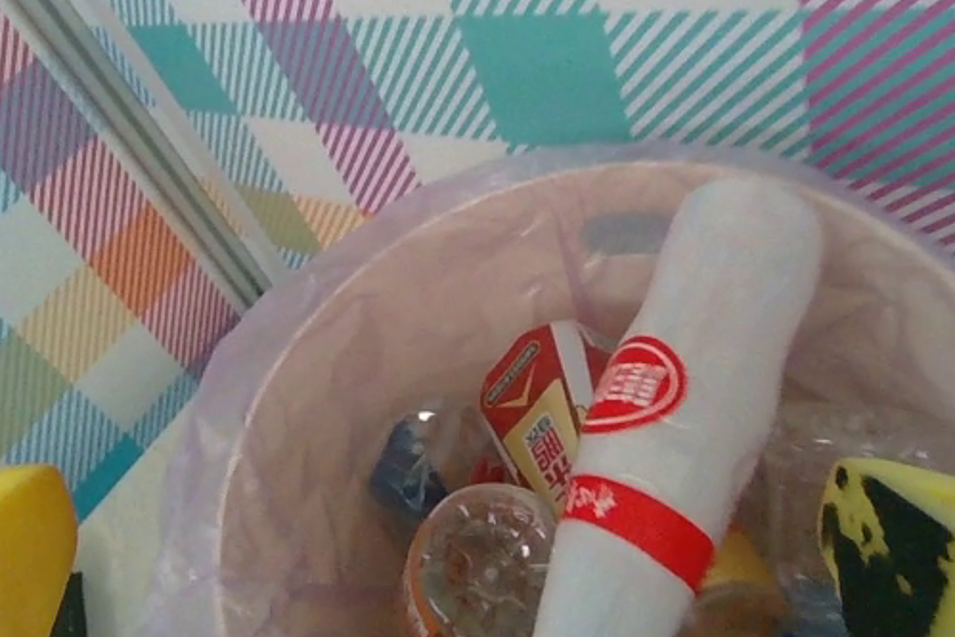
If the camera pans right, does the bottle near (686, 398) leave the frame later or earlier than whatever is at the centre right now?
Later
To line up the gripper with the bottle near (686, 398), which way, left or right, should the bottle near (686, 398) be moved in the camera's view?
Left
